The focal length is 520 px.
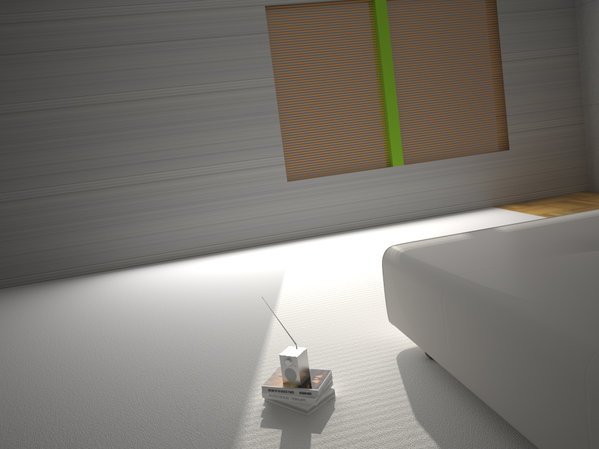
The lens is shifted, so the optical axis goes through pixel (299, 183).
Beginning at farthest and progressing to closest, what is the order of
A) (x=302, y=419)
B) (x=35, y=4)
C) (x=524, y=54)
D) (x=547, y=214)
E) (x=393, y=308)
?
(x=524, y=54)
(x=547, y=214)
(x=35, y=4)
(x=393, y=308)
(x=302, y=419)

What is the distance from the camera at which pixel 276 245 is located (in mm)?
5677

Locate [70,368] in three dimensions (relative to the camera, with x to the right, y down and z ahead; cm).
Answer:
(-132, 107, 298)

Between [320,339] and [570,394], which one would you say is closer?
[570,394]

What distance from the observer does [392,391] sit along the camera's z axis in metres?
2.27

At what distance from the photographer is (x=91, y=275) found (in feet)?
17.5

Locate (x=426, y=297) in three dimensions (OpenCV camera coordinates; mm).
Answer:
(551, 497, 2252)

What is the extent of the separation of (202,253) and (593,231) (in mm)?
4020

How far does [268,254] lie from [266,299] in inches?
58.8

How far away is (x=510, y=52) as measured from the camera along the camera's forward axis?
20.5ft

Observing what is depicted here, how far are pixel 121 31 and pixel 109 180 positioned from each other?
5.07 ft

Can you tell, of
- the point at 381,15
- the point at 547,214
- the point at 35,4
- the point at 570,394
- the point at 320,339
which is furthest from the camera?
the point at 381,15

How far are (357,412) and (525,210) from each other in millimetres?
4474

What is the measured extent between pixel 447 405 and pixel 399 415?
8.0 inches

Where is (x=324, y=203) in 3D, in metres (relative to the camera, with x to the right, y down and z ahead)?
(0.29, 0.23, 5.89)

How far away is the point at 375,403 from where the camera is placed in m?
2.18

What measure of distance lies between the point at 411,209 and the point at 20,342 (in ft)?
13.8

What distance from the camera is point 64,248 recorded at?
17.5 ft

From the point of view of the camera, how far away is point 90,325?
370 centimetres

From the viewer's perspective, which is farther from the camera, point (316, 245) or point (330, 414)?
point (316, 245)

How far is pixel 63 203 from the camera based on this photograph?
5.30 metres

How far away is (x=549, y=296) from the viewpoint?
175cm

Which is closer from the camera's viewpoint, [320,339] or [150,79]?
[320,339]
